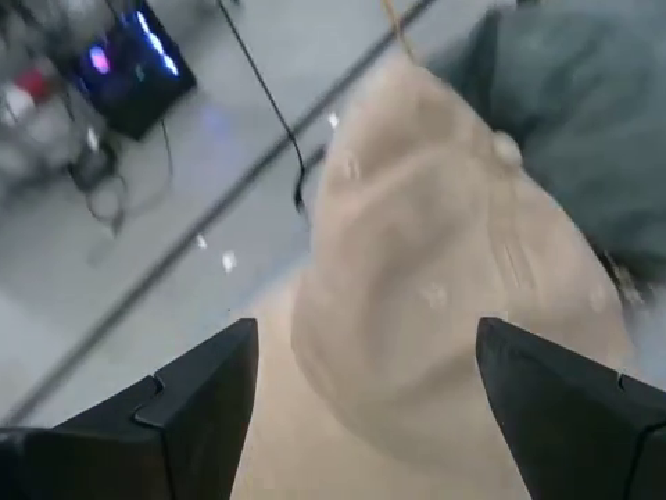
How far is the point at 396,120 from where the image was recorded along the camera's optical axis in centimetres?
18.2

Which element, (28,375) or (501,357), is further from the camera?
(28,375)

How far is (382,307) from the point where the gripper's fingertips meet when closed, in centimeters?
6.2

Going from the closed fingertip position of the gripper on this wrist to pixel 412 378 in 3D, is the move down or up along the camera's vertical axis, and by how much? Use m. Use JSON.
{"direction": "down", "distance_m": 0.028}

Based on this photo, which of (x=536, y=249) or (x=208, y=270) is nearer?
(x=536, y=249)

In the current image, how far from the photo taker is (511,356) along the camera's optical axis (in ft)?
0.293

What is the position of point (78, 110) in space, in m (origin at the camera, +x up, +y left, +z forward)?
(0.747, 1.367, 2.369)

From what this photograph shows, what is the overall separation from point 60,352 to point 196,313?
0.590 metres

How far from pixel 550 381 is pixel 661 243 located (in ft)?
0.521

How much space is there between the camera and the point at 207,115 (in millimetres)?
2198

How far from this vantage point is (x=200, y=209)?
186.6 cm

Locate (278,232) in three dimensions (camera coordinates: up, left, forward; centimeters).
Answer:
(6.4, 20.5, 167.3)

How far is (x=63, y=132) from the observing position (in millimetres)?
2340

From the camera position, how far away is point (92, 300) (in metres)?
1.780

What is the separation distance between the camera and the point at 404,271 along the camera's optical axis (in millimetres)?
175

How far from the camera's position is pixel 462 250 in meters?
0.181

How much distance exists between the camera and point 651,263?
0.201m

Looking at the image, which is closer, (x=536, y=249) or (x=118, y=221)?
(x=536, y=249)

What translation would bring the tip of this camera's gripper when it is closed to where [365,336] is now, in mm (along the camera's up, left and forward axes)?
(-12, -4, 59)

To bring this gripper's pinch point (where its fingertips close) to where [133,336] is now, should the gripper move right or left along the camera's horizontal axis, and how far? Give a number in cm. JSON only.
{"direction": "left", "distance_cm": 73.8}

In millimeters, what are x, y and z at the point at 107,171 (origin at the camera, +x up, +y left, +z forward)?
(385, 1109, 2178)

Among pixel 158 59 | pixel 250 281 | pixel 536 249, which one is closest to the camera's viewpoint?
pixel 536 249

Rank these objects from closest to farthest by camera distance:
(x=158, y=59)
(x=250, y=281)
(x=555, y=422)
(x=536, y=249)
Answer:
(x=555, y=422), (x=536, y=249), (x=250, y=281), (x=158, y=59)

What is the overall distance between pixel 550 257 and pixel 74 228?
228.4 cm

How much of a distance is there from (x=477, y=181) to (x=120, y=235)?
2005 mm

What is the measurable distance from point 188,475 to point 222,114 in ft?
7.439

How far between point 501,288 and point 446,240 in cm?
2.8
